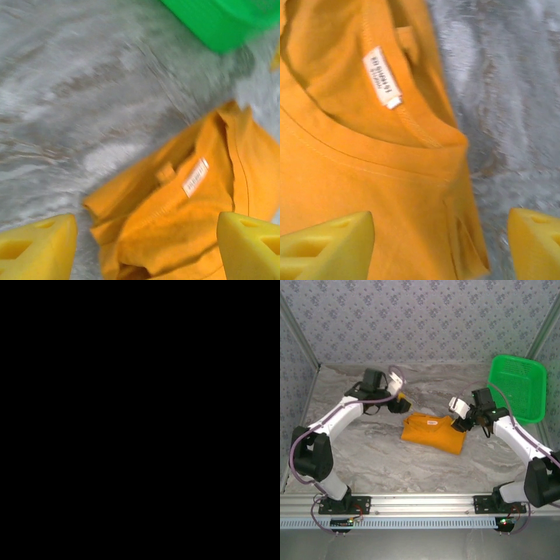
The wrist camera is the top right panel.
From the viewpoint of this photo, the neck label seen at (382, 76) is 6.9 inches away.
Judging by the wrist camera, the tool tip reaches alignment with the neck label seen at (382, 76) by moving up.
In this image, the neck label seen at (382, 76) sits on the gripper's left.
